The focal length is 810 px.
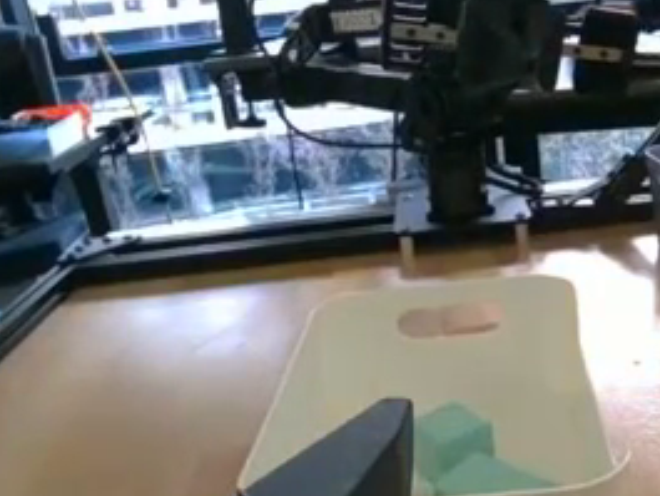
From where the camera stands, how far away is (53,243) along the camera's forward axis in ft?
8.95

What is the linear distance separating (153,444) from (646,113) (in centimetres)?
77.1

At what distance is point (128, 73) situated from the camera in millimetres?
3195

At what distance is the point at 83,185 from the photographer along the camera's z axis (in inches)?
95.36

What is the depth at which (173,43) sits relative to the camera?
3.16 m

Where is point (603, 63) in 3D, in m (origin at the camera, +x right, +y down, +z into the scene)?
(0.215, -0.146, 0.614)

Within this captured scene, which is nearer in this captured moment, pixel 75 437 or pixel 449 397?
pixel 449 397

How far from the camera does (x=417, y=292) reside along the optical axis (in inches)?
17.56

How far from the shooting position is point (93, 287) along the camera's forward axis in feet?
2.66

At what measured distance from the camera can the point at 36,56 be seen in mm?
2767

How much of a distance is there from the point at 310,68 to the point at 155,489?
1.747 feet

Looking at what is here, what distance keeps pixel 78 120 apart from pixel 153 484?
6.425ft

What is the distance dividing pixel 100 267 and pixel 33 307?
8.4cm

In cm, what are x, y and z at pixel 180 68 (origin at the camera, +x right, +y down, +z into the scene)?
(-52.5, -65.6, 317.7)

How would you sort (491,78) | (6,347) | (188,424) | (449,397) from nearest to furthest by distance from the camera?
(449,397), (188,424), (491,78), (6,347)

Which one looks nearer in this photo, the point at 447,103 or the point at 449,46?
the point at 449,46

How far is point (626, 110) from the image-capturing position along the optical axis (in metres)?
1.00

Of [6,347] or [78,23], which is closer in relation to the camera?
[6,347]

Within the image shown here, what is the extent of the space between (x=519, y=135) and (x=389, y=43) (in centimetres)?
48.5

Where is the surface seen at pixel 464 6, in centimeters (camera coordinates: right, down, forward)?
(9.8, -17.4, 58.4)

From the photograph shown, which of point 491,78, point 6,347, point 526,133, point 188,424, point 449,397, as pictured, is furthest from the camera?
point 526,133

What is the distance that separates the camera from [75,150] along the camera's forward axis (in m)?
2.20

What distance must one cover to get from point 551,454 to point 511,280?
0.323 feet
